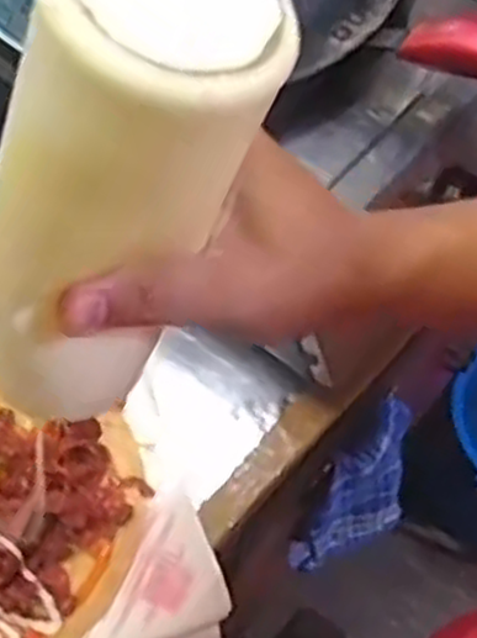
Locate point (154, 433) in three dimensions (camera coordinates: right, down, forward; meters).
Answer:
(-0.053, 0.073, 0.572)

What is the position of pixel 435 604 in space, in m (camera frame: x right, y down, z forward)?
(0.320, 0.465, 1.490)

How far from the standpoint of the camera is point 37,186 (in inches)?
10.05

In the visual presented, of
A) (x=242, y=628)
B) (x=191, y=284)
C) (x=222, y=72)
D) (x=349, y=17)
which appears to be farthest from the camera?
(x=242, y=628)

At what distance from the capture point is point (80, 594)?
0.517 meters

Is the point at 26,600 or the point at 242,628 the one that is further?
the point at 242,628

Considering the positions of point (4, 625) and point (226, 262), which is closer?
point (226, 262)

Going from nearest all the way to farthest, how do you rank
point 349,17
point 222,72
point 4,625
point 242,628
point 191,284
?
point 222,72, point 191,284, point 4,625, point 349,17, point 242,628

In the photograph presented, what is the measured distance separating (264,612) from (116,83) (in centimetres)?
131.1

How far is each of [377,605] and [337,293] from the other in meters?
1.225

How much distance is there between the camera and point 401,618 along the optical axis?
1461 millimetres

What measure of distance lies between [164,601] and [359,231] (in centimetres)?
26.3

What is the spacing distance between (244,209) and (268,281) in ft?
0.088

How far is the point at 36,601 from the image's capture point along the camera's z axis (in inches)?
19.86

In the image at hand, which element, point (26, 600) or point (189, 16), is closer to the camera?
point (189, 16)

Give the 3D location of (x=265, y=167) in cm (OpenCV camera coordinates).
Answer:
(0.9, -5.5, 33.2)

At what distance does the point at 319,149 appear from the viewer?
56.1 cm

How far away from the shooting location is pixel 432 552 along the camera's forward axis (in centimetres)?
152.6

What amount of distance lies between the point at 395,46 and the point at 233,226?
0.284m

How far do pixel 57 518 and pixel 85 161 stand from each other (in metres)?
0.330

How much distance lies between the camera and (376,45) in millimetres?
557

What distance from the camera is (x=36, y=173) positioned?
9.91 inches

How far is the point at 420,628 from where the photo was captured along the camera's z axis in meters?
1.455
